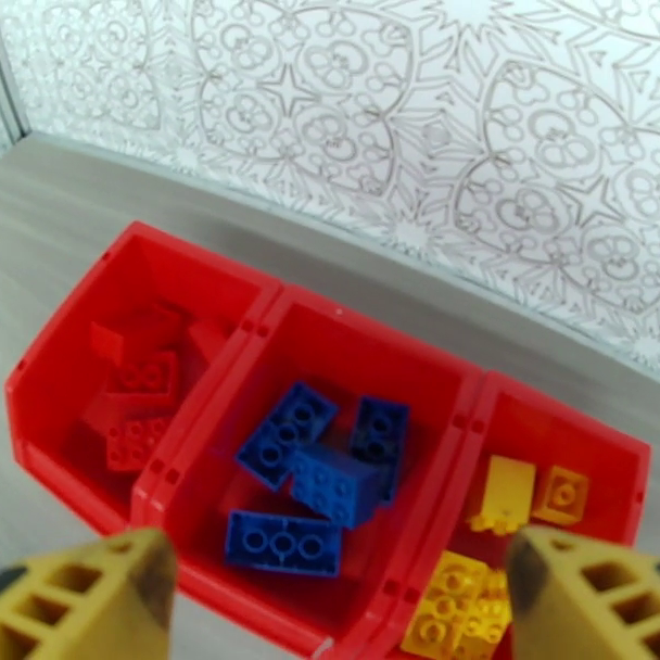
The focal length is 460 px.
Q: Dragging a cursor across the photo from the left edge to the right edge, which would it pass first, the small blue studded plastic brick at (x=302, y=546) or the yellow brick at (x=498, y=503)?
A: The small blue studded plastic brick
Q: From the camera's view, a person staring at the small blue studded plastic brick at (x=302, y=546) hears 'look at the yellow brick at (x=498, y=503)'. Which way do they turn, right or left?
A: Right
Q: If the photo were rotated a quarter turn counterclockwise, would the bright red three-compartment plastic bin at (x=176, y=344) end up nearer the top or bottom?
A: Bottom
